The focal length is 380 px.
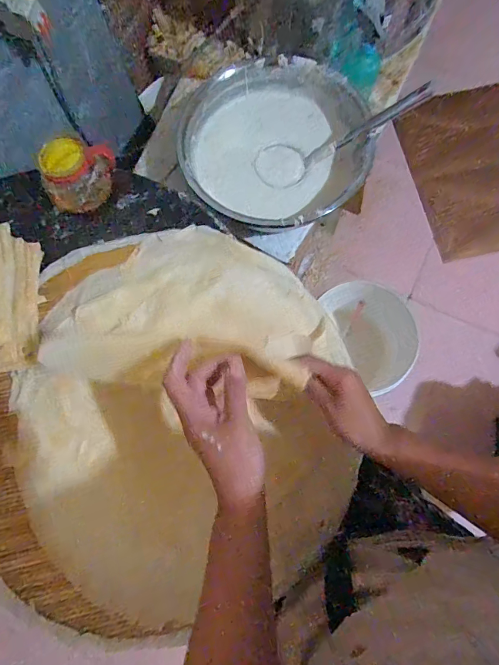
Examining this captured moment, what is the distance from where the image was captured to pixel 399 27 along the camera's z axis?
2.706ft

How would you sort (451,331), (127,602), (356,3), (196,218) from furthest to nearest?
(451,331), (356,3), (196,218), (127,602)

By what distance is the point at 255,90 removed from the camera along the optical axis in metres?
0.825

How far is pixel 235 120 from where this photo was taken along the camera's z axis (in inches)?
32.62

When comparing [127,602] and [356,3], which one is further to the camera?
[356,3]

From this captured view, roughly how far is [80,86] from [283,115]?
45.5 centimetres

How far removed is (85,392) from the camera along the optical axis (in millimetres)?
529

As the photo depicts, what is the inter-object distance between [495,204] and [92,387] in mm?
1700

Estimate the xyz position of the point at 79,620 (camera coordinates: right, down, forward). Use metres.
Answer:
(-0.214, 0.362, 0.479)

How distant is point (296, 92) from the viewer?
826mm

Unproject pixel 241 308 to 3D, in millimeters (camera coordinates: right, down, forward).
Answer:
(-12, -37, 570)

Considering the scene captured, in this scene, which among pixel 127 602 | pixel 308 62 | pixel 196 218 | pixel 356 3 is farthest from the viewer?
pixel 308 62

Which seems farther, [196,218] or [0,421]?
[196,218]

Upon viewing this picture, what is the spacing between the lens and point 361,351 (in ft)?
4.244

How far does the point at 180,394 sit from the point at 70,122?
2.593ft

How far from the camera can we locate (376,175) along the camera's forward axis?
1.434m

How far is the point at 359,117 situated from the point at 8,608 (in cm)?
99.8

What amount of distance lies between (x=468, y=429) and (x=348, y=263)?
77.1 cm

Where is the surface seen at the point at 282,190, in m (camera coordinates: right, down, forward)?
(0.070, -0.304, 0.816)

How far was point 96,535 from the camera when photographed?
1.661ft

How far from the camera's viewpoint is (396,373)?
1238 millimetres

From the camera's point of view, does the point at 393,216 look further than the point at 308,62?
Yes

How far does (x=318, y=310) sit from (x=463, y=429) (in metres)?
1.155
